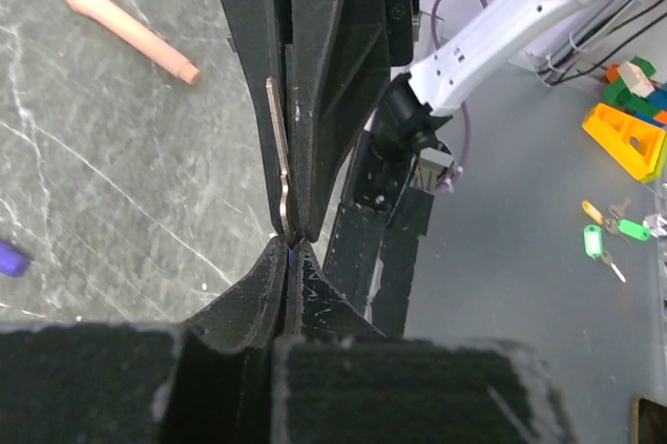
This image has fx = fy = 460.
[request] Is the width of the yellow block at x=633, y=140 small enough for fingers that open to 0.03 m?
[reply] nope
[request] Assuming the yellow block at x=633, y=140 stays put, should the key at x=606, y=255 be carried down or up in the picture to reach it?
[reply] up
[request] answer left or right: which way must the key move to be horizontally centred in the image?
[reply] left
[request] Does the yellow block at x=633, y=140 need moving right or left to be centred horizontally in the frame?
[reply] left
